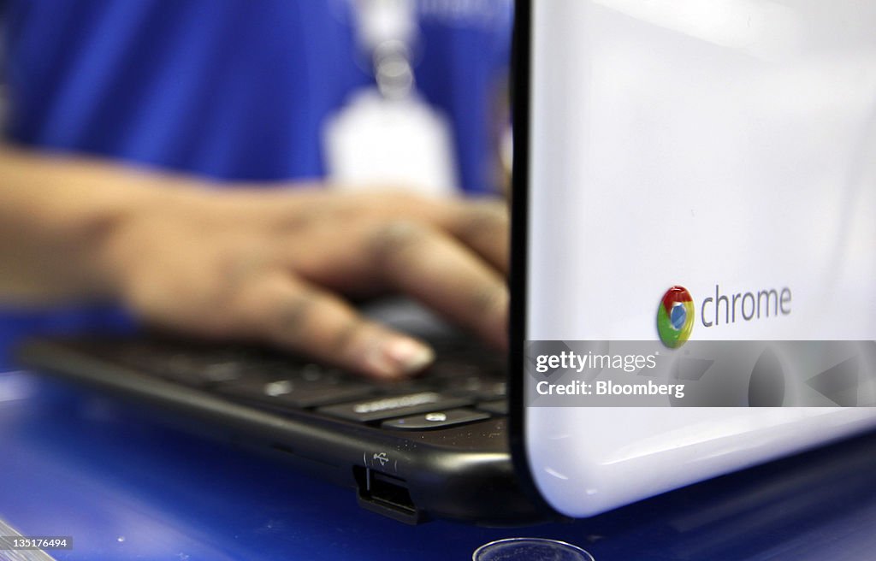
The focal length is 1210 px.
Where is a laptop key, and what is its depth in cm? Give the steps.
Position in the image: (394, 405)
Edges: (321, 412), (470, 400)
Span in the image = √((470 − 321)² + (412 − 400)²) = 149 px
True span ≈ 2.4 cm
Distance from the camera = focal length × true span ÷ span in the image = 1210 × 2.4 ÷ 149 = 19.5 cm
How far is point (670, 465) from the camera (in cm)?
16.6
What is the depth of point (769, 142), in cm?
17.4
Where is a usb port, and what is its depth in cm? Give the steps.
Position in the image: (386, 495)
Edges: (353, 472), (423, 521)
Span in the image = √((423 − 353)² + (521 − 472)²) = 85 px
True span ≈ 1.2 cm
Distance from the camera = focal length × true span ÷ span in the image = 1210 × 1.2 ÷ 85 = 17.1 cm
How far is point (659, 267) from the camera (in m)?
0.16
